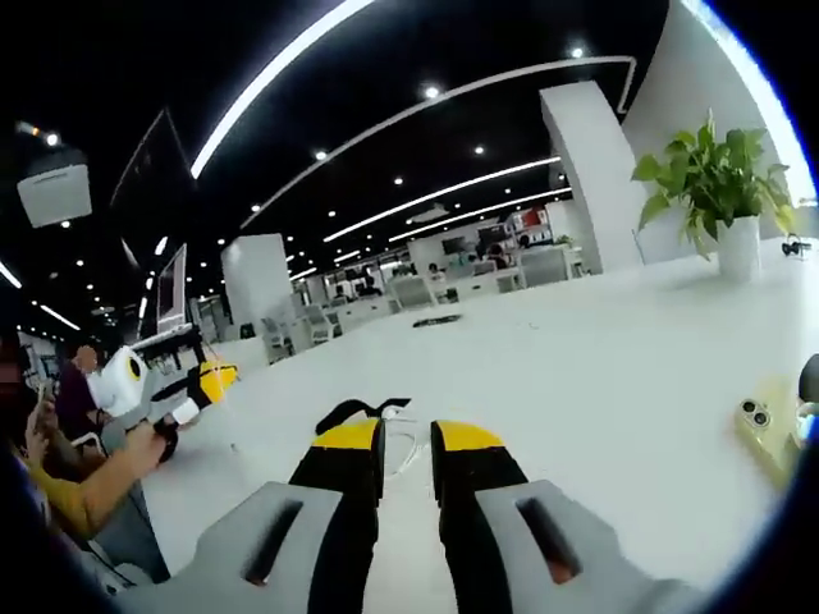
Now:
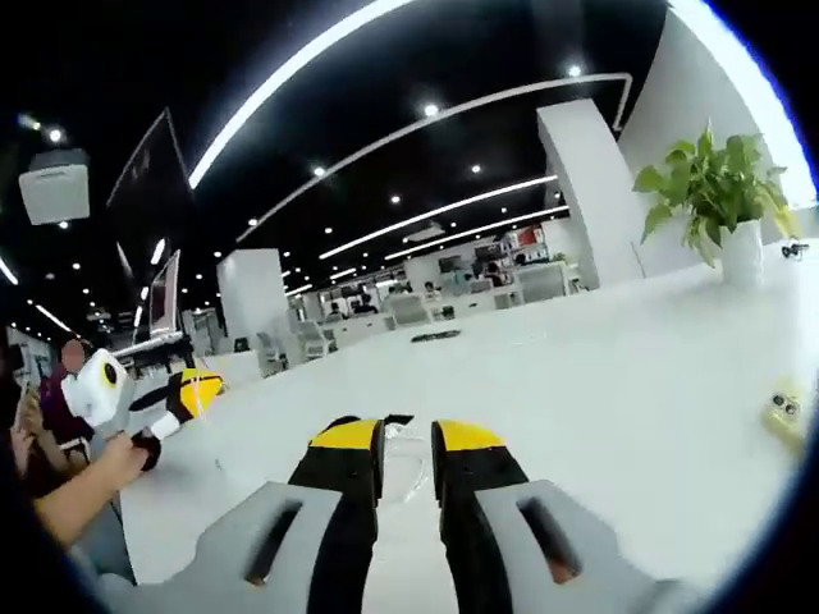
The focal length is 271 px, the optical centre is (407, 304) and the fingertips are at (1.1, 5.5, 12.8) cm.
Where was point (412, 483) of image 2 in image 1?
[406, 456]
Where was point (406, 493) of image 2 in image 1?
[400, 465]
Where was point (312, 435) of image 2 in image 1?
[317, 423]
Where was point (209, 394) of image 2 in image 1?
[226, 384]
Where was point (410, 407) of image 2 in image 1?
[408, 390]
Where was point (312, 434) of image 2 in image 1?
[317, 419]
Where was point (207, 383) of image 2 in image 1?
[223, 372]
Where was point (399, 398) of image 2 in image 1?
[400, 381]
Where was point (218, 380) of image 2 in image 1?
[233, 369]
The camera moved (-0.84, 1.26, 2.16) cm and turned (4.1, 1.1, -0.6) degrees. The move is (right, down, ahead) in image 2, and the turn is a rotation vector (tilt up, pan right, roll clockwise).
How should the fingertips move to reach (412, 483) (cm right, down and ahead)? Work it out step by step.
Match in image 1: (406, 456)
Lens distortion: too large to triangulate
Depth ≈ 16.9 cm
Right of the camera ≈ 0.4 cm
Down from the camera ≈ 13.3 cm
Offset = (right, down, depth) − fingertips = (0.4, 13.3, 16.9) − (1.1, 5.5, 12.8) = (-0.7, 7.8, 4.1) cm
Would closing now pinch that exact spot? no
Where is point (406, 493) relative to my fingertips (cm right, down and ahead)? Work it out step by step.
Match in image 1: (400, 465)
Lens distortion: too large to triangulate
Depth ≈ 15.9 cm
Right of the camera ≈ -0.1 cm
Down from the camera ≈ 13.4 cm
Offset = (right, down, depth) − fingertips = (-0.1, 13.4, 15.9) − (1.1, 5.5, 12.8) = (-1.2, 7.9, 3.1) cm
Would closing now pinch that exact spot? no
